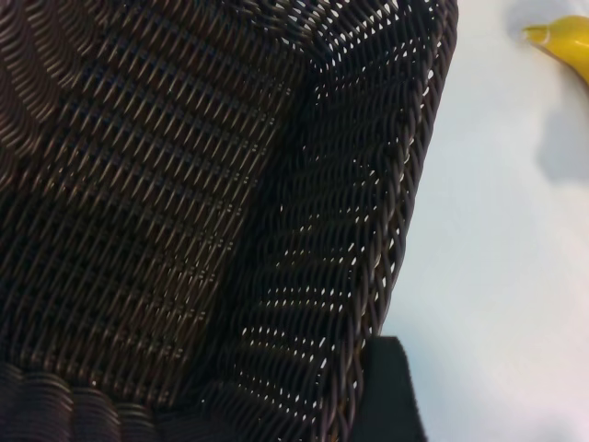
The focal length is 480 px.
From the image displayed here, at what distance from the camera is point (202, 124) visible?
0.852ft

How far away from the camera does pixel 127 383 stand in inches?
8.96

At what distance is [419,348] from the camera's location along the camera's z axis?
0.304 meters

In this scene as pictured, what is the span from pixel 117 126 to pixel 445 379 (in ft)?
0.820

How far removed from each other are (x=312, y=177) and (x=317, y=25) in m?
0.094

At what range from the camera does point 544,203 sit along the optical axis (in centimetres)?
36.0

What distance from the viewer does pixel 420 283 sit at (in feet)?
1.013

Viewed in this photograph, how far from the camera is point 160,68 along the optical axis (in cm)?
25.4

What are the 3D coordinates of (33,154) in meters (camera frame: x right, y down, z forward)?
(-0.126, -0.026, 0.226)

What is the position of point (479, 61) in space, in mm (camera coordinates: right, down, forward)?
(129, -107, 347)

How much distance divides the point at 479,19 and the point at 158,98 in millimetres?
242

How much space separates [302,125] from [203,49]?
0.226 feet

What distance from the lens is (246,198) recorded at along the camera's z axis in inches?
10.33

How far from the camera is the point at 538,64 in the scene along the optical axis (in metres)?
0.370

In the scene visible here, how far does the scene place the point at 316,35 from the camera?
0.275 meters

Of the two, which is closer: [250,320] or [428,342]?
[250,320]

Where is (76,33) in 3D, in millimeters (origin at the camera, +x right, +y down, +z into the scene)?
(-110, -86, 236)

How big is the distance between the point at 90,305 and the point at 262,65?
0.520ft

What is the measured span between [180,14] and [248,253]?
0.136 m

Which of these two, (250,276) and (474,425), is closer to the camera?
(250,276)
